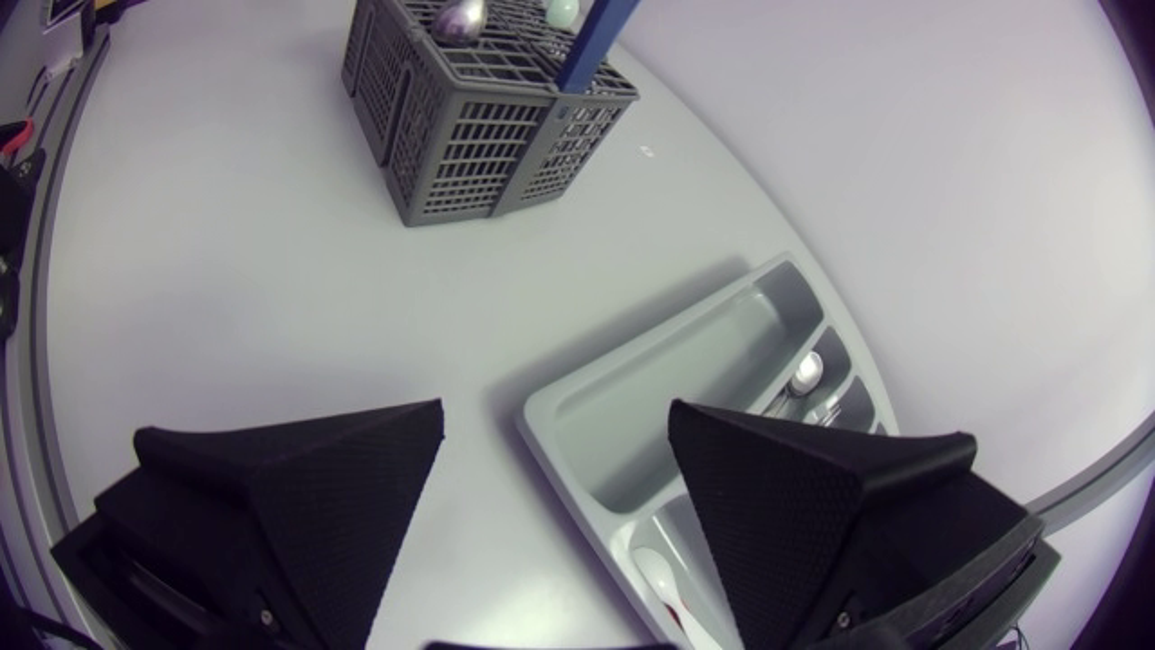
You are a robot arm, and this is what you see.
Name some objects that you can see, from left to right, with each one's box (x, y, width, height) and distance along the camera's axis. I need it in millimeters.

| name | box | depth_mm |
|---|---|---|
| gray plastic cutlery basket | [341, 0, 298, 226] | 215 |
| metal spoon | [431, 0, 56, 47] | 181 |
| gray cutlery tray | [518, 255, 368, 395] | 250 |
| metal spoon | [633, 547, 89, 103] | 210 |
| metal spoon | [763, 350, 60, 67] | 364 |

